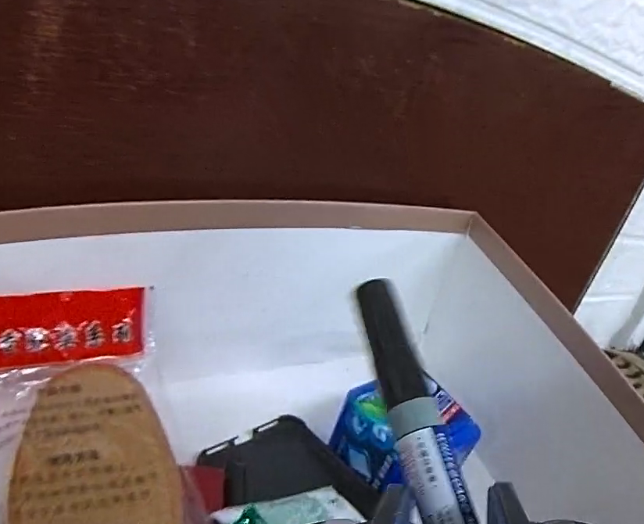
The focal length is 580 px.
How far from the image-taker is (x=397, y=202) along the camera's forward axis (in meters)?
0.333

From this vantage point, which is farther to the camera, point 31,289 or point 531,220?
point 531,220

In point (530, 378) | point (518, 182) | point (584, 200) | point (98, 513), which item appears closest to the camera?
point (98, 513)

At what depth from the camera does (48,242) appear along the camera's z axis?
246mm

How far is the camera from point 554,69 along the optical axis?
31.8cm

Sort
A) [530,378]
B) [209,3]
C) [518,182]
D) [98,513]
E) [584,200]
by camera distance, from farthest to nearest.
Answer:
[584,200], [518,182], [530,378], [209,3], [98,513]

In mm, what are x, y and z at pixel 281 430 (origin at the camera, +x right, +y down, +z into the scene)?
(-24, 92, 314)

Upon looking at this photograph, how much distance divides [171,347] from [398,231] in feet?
0.466

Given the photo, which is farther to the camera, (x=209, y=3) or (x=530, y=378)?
(x=530, y=378)

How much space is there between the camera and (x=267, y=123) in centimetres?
27.6

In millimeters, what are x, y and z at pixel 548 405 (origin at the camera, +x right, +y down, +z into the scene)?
(121, 76, 290)

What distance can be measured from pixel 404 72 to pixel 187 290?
0.155 meters

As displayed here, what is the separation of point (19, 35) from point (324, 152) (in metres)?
0.163

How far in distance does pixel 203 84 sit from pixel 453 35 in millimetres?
128

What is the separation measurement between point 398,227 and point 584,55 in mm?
197

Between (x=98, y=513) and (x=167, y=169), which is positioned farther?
(x=167, y=169)

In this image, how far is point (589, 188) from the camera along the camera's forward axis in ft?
1.268

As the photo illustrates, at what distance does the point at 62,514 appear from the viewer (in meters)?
0.198

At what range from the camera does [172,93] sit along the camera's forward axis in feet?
0.820

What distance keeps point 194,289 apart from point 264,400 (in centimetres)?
8.4

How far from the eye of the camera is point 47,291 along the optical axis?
260 mm

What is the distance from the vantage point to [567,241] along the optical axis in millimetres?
411

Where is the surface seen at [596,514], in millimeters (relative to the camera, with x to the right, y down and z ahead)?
(138, 128, 255)
